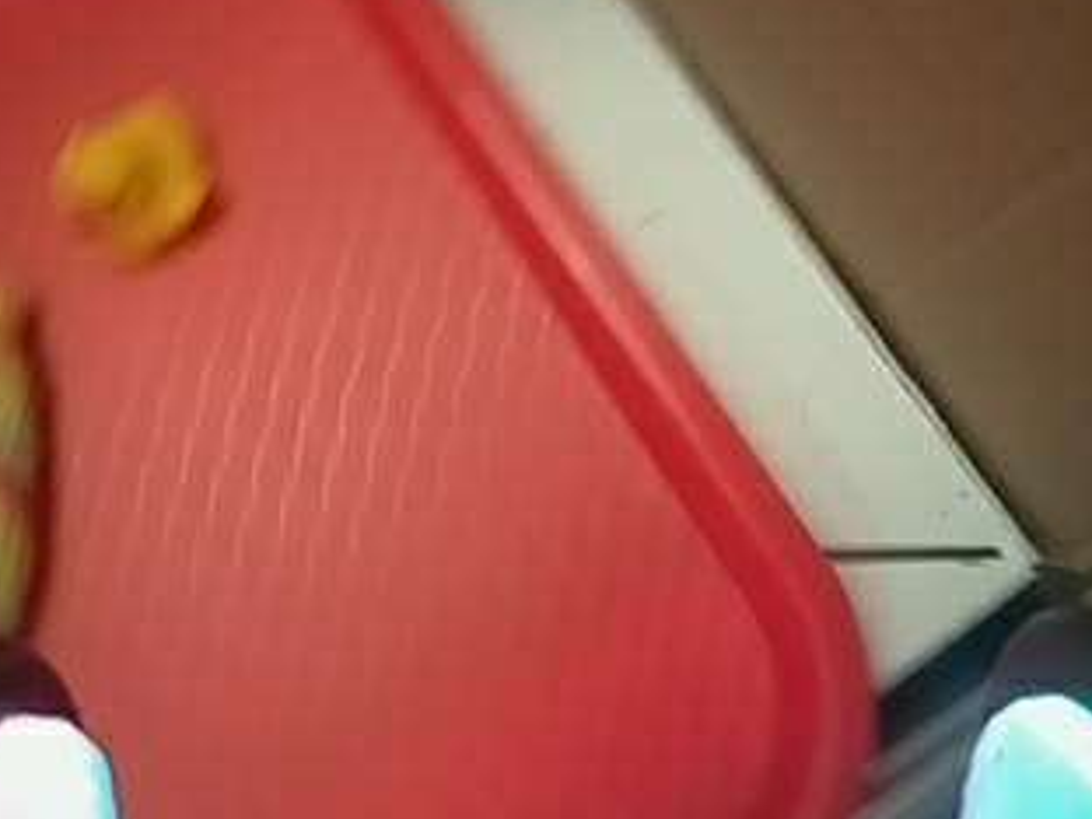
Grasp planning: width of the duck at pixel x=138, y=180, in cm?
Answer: 3.6 cm
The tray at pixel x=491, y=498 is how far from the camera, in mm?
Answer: 256 mm
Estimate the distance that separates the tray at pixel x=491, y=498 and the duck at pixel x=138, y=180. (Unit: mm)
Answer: 111 mm
